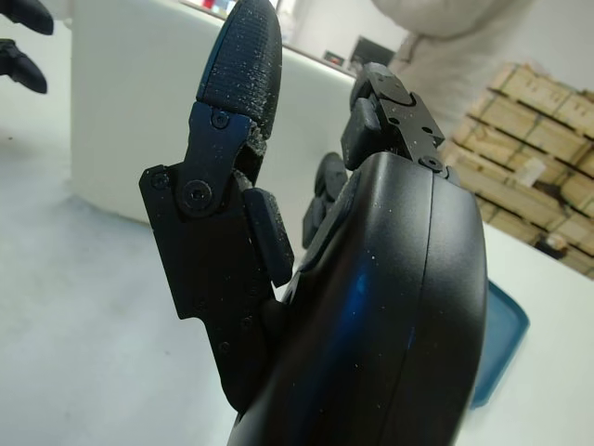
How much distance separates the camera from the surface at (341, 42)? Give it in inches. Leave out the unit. 138.3
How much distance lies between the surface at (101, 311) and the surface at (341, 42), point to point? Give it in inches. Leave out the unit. 162.1
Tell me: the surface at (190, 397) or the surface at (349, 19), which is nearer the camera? surface at (190, 397)
